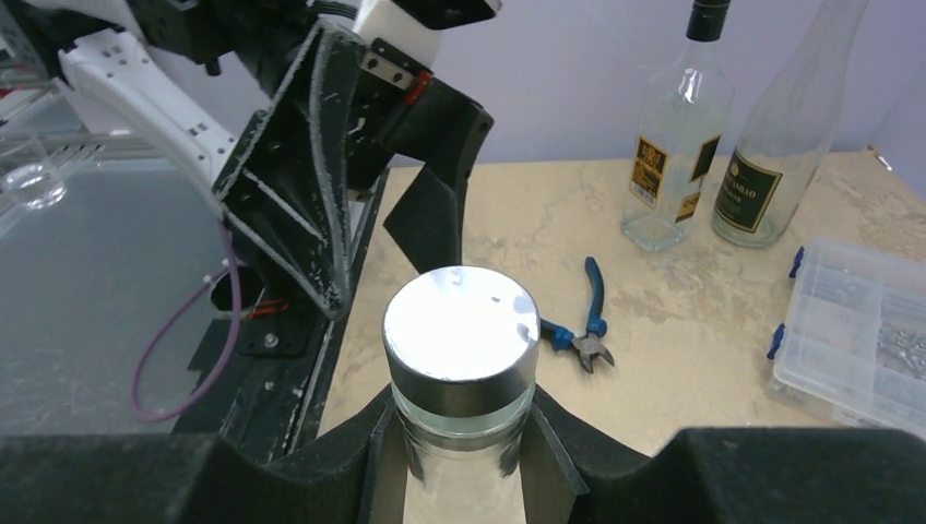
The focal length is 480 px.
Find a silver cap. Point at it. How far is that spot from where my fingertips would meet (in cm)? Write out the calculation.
Where the fingertips would meet: at (464, 384), depth ~ 14.6 cm
Silver cap: at (461, 322), depth ~ 9.6 cm
Ahead = object depth - fingertip depth = 9.6 - 14.6 = -5.0 cm
Right of the fingertips ~ 0.0 cm
Down from the fingertips ~ -2.5 cm
Total distance = sqrt(ahead**2 + right**2 + down**2) = sqrt((-5.0)**2 + 0.0**2 + (-2.5)**2) = 5.6 cm
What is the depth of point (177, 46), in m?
0.291
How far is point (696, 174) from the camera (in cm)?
48.7
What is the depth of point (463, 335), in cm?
9.4
